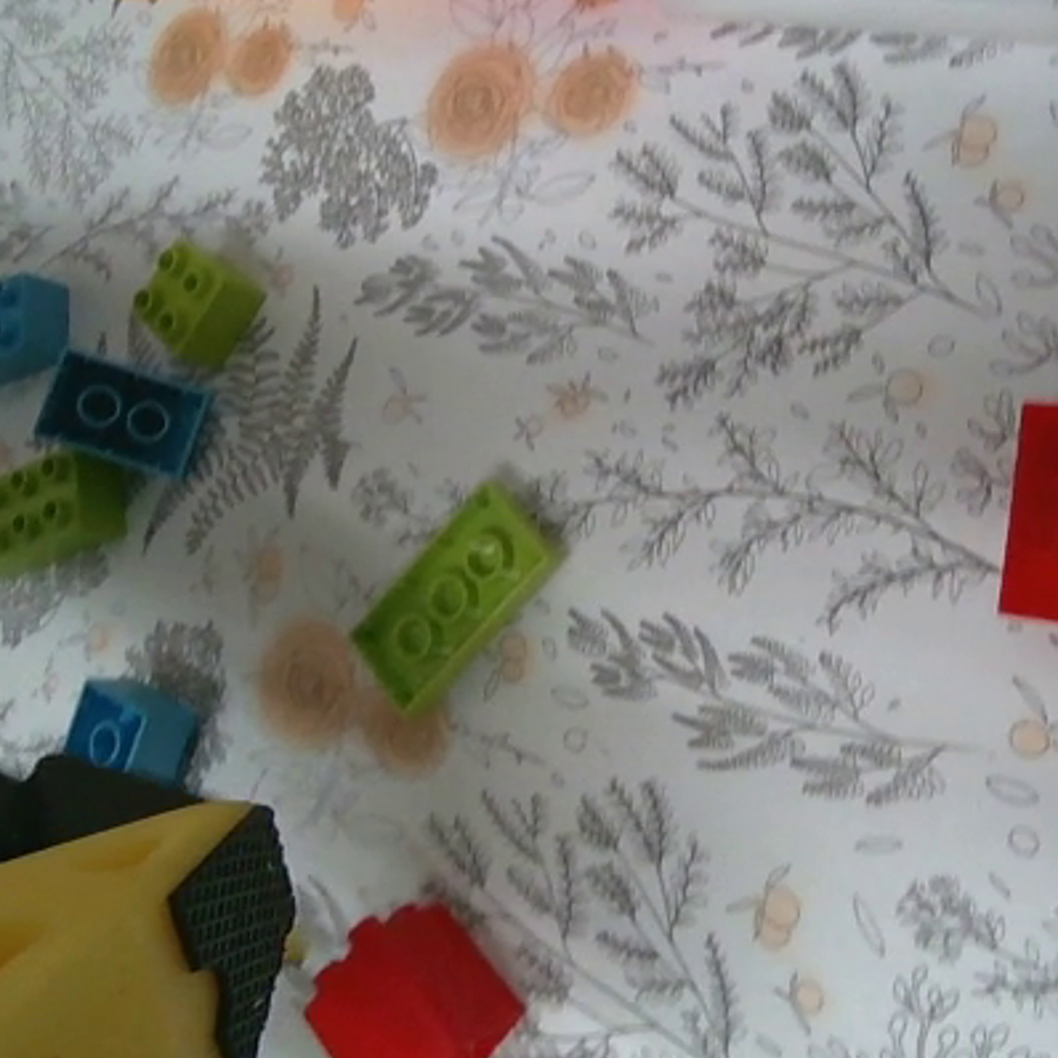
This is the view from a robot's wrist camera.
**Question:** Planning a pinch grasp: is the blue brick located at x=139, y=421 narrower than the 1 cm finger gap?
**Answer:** No

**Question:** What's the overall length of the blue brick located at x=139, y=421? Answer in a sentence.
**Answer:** It comes to about 4.9 cm.

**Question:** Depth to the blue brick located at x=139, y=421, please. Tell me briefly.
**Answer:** Looks like 35.2 cm.

